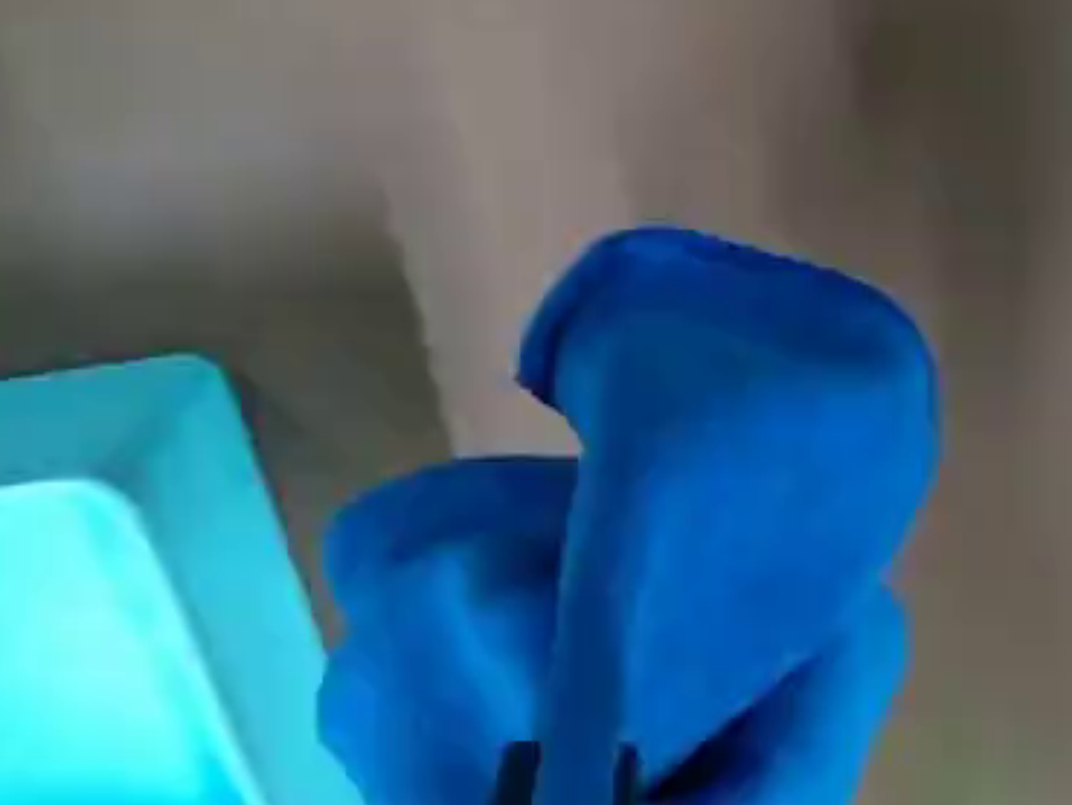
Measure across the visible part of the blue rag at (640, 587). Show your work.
True size ≈ 9.5 cm
Edge pixels: (381, 487), (896, 686)
Apparent size = sqrt((896 - 381)^2 + (686 - 487)^2) = 552 px
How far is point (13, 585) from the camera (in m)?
0.432
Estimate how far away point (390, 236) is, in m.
0.370
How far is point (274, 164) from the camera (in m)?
0.359
